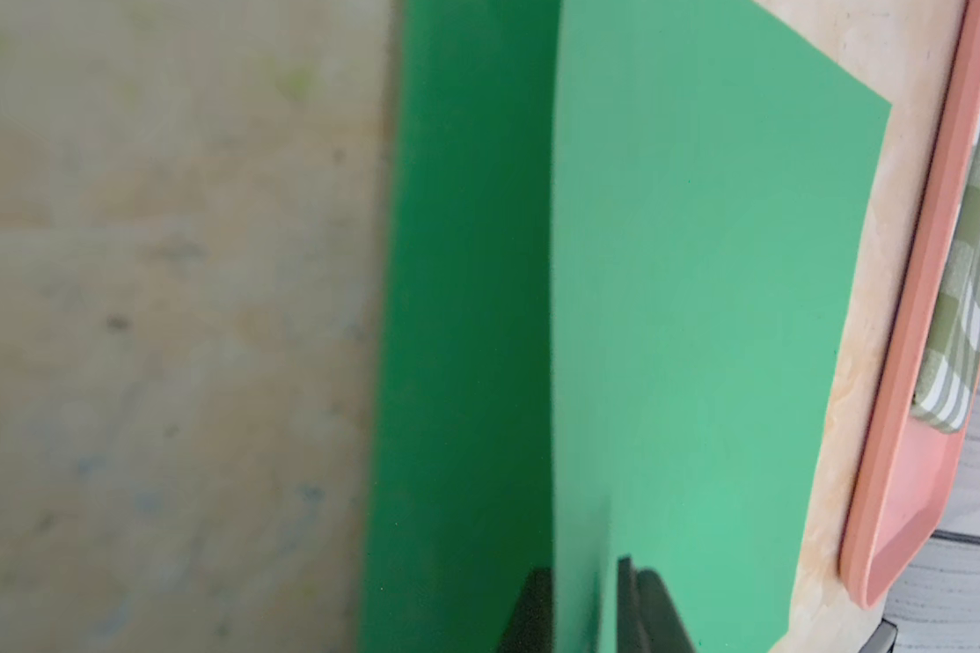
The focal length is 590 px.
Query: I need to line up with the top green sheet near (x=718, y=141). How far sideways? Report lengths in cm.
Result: 2.9 right
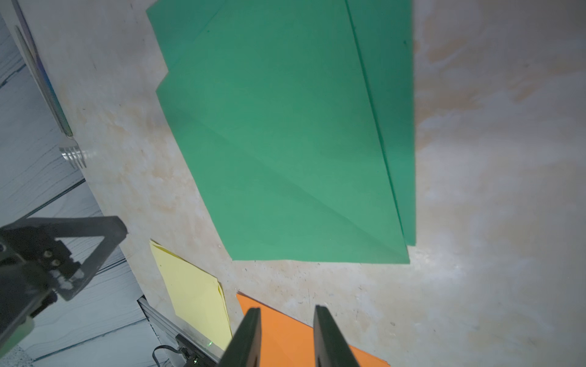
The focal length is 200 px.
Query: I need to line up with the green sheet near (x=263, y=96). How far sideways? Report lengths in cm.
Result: 2.0 left
